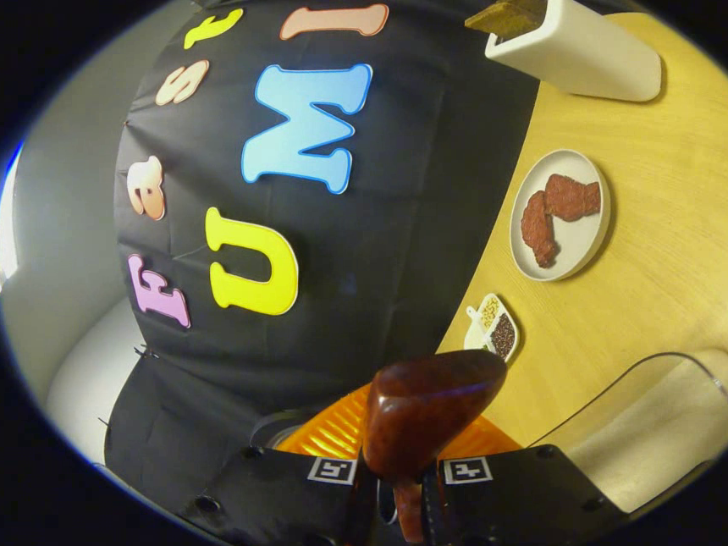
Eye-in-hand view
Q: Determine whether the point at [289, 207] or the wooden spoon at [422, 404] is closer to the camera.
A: Closer: the wooden spoon at [422, 404]
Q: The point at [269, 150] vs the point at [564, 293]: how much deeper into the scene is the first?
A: I'd say 26.7 cm.
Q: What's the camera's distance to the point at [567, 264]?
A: Depth: 29.0 cm.
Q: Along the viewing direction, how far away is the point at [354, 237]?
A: The camera is 63.8 cm from the point at [354, 237].
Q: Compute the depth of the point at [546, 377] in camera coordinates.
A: Estimated at 29.1 cm.
